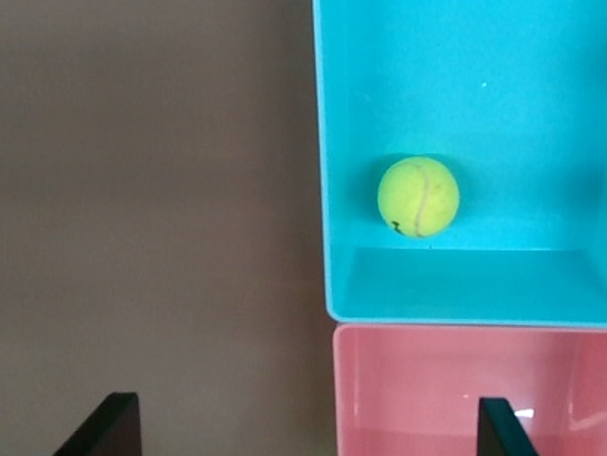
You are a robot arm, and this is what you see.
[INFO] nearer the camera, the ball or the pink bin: the ball
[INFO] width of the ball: 0.065m
